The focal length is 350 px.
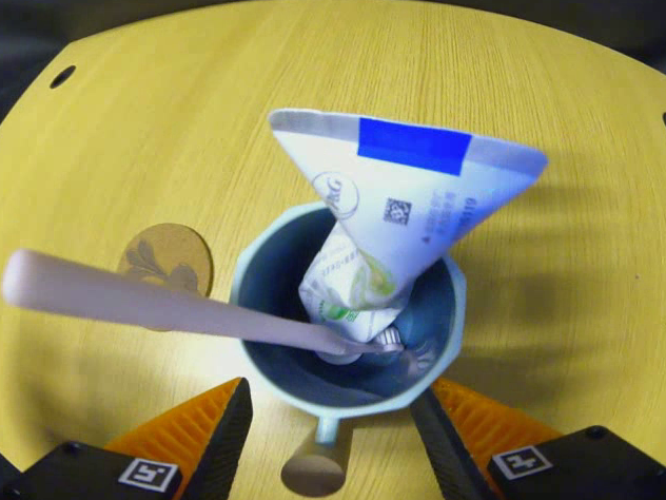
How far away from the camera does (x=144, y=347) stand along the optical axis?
0.666 feet

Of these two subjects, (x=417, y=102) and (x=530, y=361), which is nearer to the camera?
(x=530, y=361)

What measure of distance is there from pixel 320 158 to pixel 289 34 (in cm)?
31.9

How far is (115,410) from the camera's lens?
190 mm

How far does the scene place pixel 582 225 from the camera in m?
0.19

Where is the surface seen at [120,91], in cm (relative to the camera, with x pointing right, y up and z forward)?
(-24.1, 20.3, 28.8)

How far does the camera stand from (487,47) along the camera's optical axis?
0.839ft

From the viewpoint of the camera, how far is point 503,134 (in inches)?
8.70

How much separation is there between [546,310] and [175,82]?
390 millimetres

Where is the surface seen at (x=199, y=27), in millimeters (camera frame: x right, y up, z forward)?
(-166, 314, 312)

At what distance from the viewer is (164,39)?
31.4cm

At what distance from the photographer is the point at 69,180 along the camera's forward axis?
0.26m

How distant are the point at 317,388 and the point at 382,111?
222mm

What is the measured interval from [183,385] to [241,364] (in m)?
0.05

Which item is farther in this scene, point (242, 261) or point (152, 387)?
point (152, 387)

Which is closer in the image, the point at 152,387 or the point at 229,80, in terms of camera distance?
the point at 152,387

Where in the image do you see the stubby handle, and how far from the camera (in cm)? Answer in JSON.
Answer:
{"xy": [328, 428], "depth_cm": 10.1}

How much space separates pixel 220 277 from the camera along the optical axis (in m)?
0.21

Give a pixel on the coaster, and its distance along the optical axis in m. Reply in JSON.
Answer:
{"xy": [165, 257], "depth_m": 0.217}
